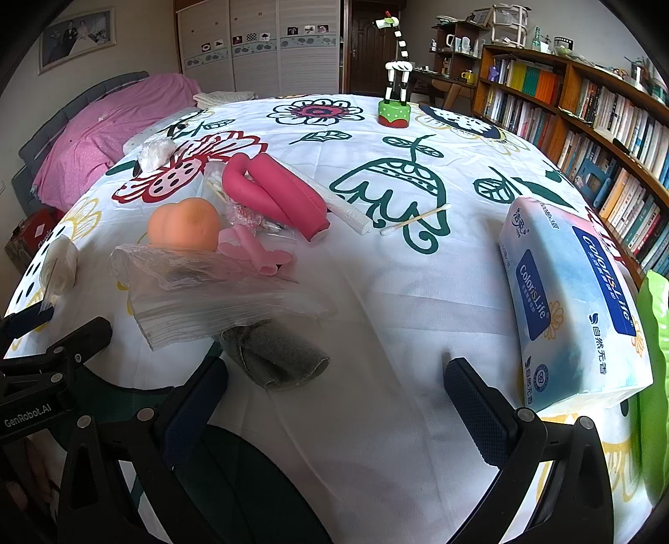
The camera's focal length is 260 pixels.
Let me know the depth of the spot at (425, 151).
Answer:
approx. 24.6 centimetres
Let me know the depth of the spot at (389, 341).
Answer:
approx. 11.8 centimetres
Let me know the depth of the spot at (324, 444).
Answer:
approx. 9.0 centimetres
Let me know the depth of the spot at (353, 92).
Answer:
approx. 323.1 centimetres
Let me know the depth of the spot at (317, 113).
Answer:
approx. 32.5 centimetres
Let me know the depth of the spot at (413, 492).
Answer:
approx. 7.6 centimetres
